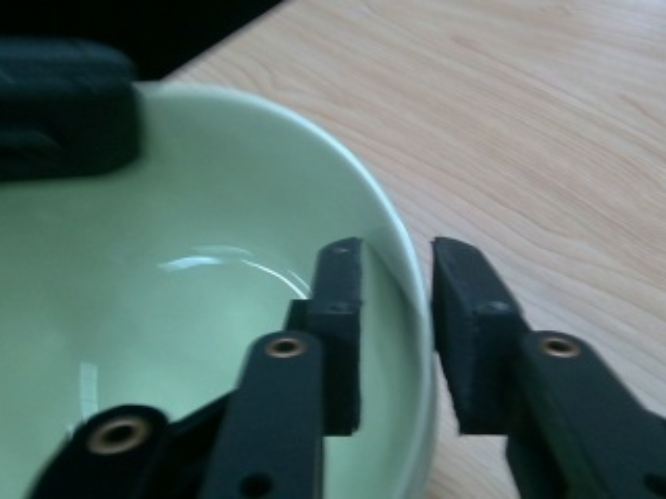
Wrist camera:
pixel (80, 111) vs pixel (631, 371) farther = pixel (631, 371)
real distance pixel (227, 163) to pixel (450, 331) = 82 mm
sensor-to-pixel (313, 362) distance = 65 mm
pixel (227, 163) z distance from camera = 132 mm
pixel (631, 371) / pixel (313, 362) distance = 150 mm
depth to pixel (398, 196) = 236 mm
